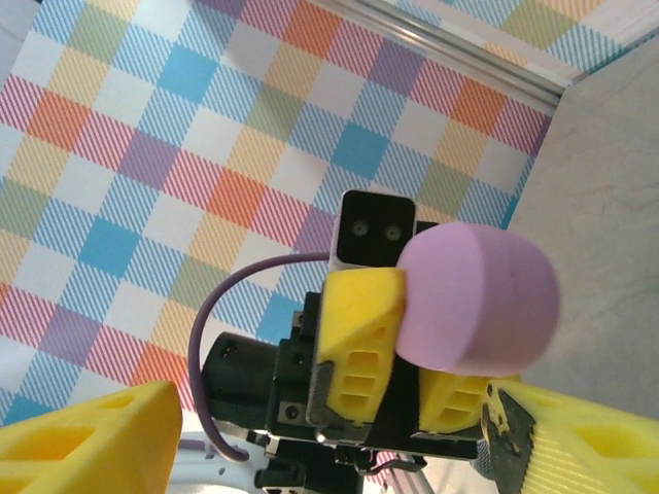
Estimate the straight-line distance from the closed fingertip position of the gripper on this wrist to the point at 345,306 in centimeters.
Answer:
3.7

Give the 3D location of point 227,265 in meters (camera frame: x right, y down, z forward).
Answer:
(-0.180, 0.031, 0.746)

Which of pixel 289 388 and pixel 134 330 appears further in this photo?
pixel 134 330

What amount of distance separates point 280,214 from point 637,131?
541 mm

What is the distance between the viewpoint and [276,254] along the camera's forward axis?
75.1 centimetres

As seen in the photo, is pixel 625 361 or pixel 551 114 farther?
pixel 551 114

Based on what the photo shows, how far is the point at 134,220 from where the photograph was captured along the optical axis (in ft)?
2.42

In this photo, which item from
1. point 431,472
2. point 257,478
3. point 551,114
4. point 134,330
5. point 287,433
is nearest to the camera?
point 287,433

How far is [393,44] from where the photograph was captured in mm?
771

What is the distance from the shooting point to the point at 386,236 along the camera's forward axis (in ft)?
0.71

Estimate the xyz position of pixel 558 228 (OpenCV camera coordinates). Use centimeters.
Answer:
(33.1, -2.8, 56.9)

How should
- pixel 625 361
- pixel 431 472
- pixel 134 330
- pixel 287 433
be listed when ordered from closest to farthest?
1. pixel 287 433
2. pixel 625 361
3. pixel 431 472
4. pixel 134 330

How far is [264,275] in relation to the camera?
2.457 ft

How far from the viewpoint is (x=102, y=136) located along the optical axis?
736mm

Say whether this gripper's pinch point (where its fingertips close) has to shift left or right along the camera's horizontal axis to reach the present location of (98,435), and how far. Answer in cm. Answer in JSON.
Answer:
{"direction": "left", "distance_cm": 3.9}

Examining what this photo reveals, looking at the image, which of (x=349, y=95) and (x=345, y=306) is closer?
(x=345, y=306)

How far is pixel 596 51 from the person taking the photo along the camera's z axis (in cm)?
63.8

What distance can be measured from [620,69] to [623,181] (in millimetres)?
222

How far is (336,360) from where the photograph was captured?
5.03 inches

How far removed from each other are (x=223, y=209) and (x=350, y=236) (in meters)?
0.57

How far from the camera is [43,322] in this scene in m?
0.73

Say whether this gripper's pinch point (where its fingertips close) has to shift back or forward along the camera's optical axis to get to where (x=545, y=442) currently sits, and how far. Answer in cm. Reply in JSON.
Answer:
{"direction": "back", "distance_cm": 2.5}

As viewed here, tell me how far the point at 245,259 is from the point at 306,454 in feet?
1.58

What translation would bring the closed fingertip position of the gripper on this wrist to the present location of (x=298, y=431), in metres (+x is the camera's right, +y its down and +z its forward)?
(-0.019, 0.087, 0.176)

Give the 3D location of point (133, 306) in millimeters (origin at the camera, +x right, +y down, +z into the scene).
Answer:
(-350, 106, 736)

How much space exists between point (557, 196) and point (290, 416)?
0.54 m

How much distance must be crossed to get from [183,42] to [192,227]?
346 millimetres
